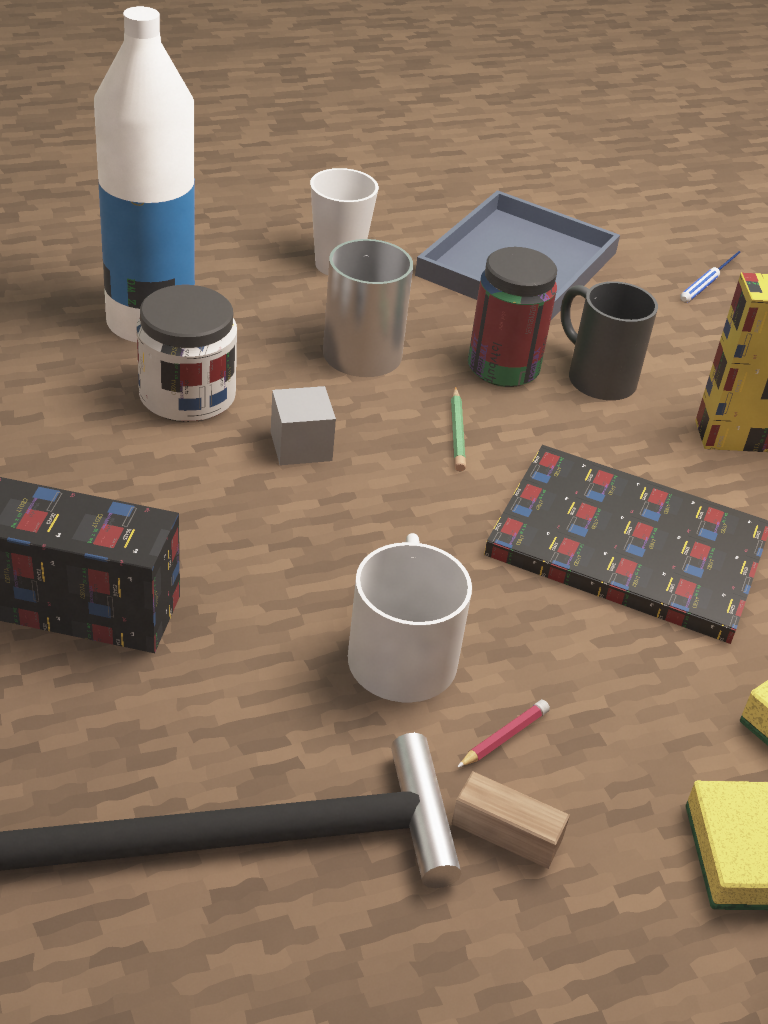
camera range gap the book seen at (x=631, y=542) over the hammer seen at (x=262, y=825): 25.2cm
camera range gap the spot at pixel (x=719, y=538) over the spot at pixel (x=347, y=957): 30.6cm
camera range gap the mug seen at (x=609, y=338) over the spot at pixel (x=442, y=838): 38.2cm
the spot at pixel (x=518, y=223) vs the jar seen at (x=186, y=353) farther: The spot at pixel (x=518, y=223)
